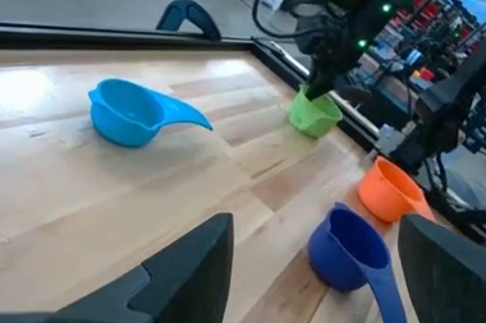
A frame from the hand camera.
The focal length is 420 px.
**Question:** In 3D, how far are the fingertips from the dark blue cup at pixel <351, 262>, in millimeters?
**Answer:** Estimated at 276 mm.

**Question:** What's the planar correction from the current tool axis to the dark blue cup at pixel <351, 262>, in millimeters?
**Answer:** Go 49 mm to the right and 156 mm down.

